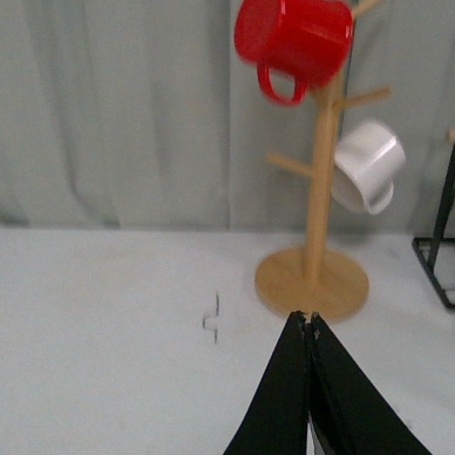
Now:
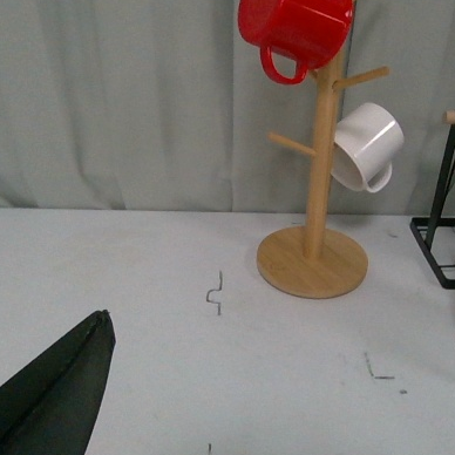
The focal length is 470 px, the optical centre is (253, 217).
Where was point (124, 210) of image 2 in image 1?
[119, 230]
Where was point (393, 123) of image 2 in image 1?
[394, 143]
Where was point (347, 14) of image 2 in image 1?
[347, 34]
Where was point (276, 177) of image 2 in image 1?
[274, 196]
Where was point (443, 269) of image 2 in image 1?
[447, 292]
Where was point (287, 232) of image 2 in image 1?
[286, 254]
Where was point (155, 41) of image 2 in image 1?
[149, 58]
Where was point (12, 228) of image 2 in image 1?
[2, 248]
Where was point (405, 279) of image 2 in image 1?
[407, 302]
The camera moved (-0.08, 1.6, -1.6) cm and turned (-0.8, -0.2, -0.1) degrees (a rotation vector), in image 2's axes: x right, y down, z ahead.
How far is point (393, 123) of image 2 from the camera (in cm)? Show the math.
Same point in image 1: (394, 143)
Lens distortion: small
Corrected for the turn = (394, 143) rotated by (0.8, 0.2, 0.1) degrees = (396, 136)
Parallax in y = 136 − 123 = 13 px
Pixels from centre = 136 − 217 = -81 px
Depth = (focal length × move down − pixels from centre × move ahead) / parallax = (470 × 1.6 − (-81) × (-1.6)) / 13 = (752 − 129.6) / 13 = 622.4 / 13 = 47.9 cm
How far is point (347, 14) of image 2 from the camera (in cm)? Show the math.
Same point in image 1: (347, 34)
Lens distortion: small
Corrected for the turn = (347, 34) rotated by (0.8, 0.2, 0.1) degrees = (350, 26)
Parallax in y = 26 − 14 = 12 px
Pixels from centre = 26 − 217 = -191 px
Depth = (focal length × move down − pixels from centre × move ahead) / parallax = (470 × 1.6 − (-191) × (-1.6)) / 12 = (752 − 305.6) / 12 = 446.4 / 12 = 37.2 cm
